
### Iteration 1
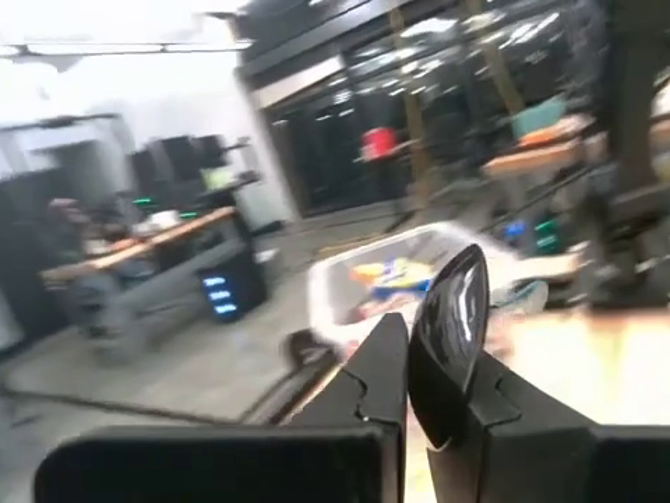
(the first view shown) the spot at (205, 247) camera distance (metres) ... 4.16

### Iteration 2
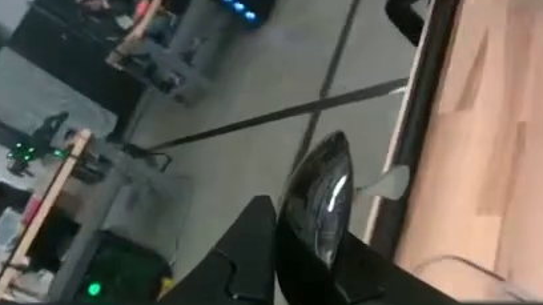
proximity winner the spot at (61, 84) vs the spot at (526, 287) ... spot at (526, 287)
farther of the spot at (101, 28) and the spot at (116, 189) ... spot at (101, 28)
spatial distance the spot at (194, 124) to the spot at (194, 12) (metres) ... 0.96

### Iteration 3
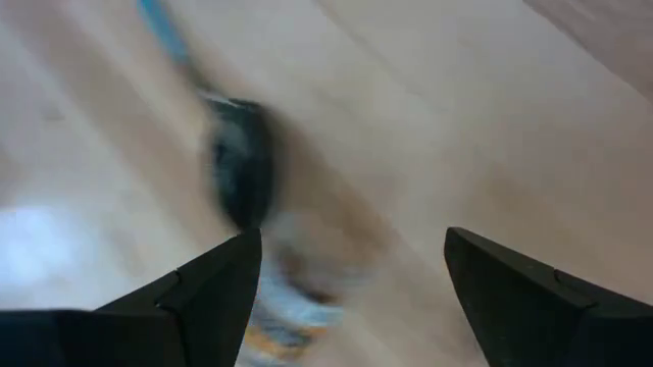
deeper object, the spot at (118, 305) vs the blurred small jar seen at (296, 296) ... blurred small jar seen at (296, 296)

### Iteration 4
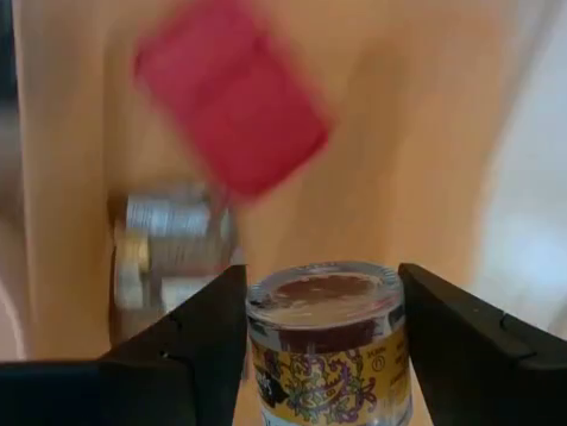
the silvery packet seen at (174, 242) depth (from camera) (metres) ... 0.21
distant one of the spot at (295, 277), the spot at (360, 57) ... spot at (360, 57)
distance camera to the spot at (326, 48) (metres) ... 0.22
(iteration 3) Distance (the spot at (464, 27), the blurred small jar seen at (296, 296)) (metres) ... 0.13
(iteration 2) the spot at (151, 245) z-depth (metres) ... 3.12
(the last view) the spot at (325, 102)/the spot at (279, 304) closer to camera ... spot at (279, 304)
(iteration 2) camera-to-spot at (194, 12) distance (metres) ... 3.62
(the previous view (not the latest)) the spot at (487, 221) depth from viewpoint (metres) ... 0.12
